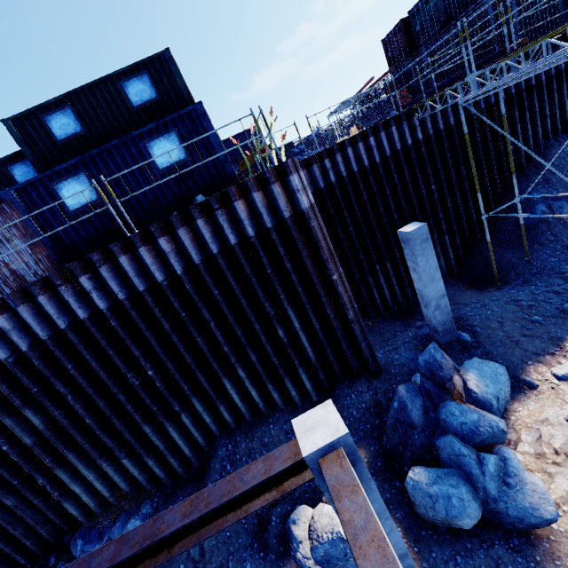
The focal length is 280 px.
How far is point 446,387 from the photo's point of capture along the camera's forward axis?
7.20 metres

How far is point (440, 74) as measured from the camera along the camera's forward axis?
15.4 meters

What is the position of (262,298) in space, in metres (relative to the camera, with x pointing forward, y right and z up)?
(7.58, -0.58, -0.39)

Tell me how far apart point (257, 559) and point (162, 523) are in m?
4.55

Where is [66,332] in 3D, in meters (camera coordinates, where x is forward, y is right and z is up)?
(6.80, -5.22, -1.16)

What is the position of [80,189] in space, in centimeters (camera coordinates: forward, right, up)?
(827, -593, 275)

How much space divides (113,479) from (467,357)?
11.2 meters

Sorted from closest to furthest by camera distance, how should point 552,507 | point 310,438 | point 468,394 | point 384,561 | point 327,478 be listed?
point 384,561, point 327,478, point 310,438, point 552,507, point 468,394

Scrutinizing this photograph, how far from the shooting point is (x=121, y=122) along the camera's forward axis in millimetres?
10133

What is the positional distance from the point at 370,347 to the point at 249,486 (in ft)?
20.9

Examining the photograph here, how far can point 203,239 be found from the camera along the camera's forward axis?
696cm

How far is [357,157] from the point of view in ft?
37.0

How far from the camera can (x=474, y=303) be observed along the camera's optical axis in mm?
11180

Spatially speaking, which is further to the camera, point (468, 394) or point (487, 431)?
point (468, 394)

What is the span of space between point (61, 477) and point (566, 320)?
1513cm

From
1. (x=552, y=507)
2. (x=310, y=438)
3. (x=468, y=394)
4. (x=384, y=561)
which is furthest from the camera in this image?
(x=468, y=394)

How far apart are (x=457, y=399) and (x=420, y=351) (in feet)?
9.38

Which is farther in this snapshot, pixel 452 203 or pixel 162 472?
pixel 452 203

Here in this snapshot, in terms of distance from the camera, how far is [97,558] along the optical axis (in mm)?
3402

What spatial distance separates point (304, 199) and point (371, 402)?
618 cm

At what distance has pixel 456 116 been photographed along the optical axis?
11.6 meters

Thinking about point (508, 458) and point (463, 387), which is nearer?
point (508, 458)

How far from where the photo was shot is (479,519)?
552cm
